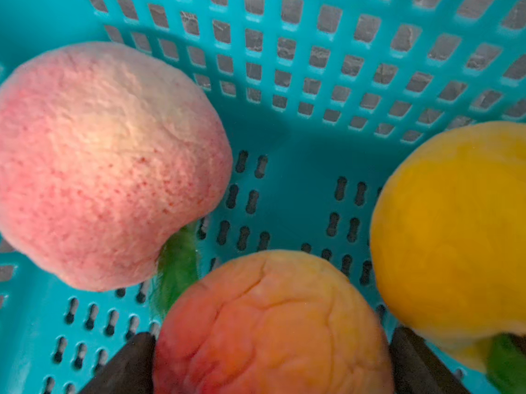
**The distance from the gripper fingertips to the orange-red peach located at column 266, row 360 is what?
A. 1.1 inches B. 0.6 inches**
A

